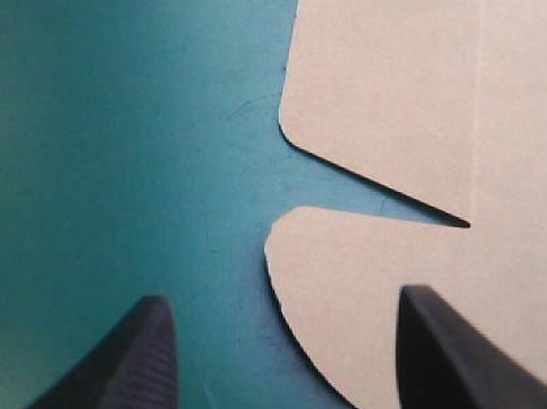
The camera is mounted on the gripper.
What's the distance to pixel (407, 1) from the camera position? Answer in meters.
0.354m.
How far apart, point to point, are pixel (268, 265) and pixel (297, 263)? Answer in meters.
0.014m.
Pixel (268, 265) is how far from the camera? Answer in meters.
0.307m.
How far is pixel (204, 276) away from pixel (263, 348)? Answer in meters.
0.043m.
